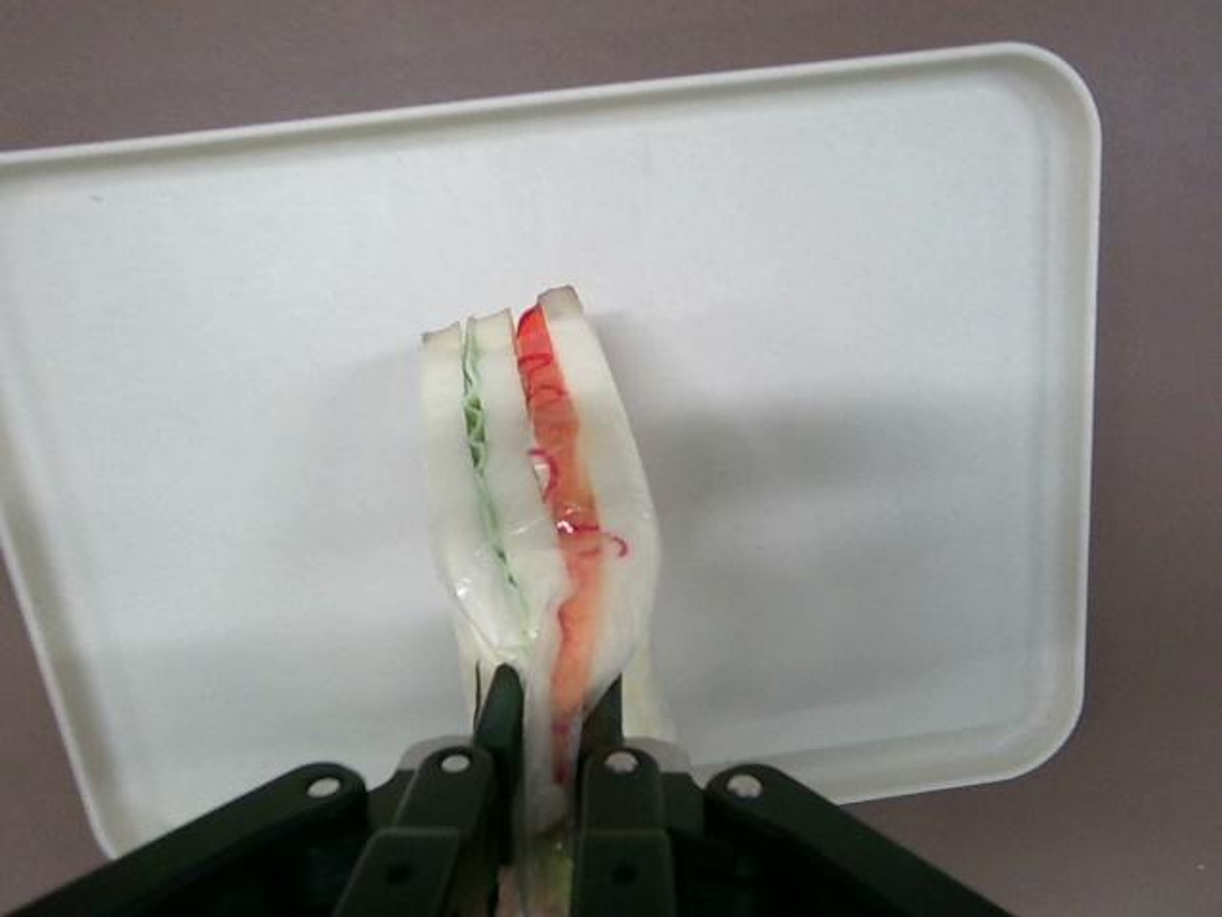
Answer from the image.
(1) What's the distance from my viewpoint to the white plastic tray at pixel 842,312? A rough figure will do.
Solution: 0.26 m
